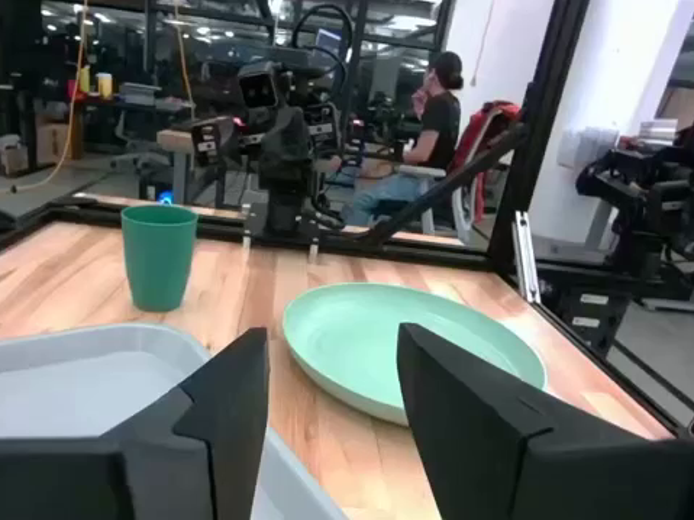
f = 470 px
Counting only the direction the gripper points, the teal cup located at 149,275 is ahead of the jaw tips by 14in.
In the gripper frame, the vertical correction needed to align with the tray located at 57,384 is 6in down.
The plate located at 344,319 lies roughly 17in from the fingertips.
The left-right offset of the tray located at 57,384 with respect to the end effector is 8in to the left.
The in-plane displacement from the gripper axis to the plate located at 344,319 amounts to 2in to the right and 7in down.
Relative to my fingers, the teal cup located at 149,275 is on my left.
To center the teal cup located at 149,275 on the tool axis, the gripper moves 6in to the left and 5in down.
